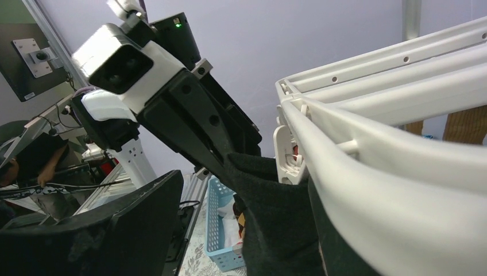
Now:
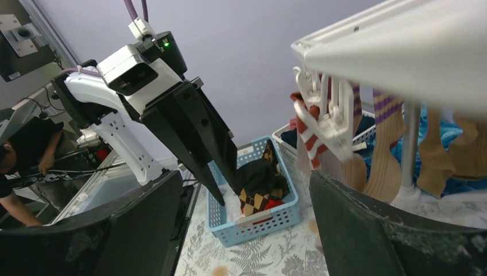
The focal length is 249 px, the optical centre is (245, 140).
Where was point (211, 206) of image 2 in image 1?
[210, 229]
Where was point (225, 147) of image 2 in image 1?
moved
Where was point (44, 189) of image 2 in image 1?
[44, 201]
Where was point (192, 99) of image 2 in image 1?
moved
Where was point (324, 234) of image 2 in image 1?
on the gripper
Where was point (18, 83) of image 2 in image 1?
[32, 102]
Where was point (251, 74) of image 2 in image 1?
[254, 100]
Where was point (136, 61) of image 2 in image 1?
moved
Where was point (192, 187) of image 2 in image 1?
[192, 207]
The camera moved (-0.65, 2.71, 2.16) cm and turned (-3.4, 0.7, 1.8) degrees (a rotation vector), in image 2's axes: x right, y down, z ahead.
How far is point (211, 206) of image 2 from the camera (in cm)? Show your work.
Same point in image 1: (210, 229)
Lens distortion: small
Without the rotation = (210, 229) rotated by (3.4, -0.7, -1.8) degrees = (210, 214)
Disparity in y = 214 - 206 = 8 px, too small to triangulate
Depth: about 61.6 cm
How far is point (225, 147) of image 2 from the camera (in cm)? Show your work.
Same point in image 1: it moved, so can't triangulate
Depth: about 29.1 cm
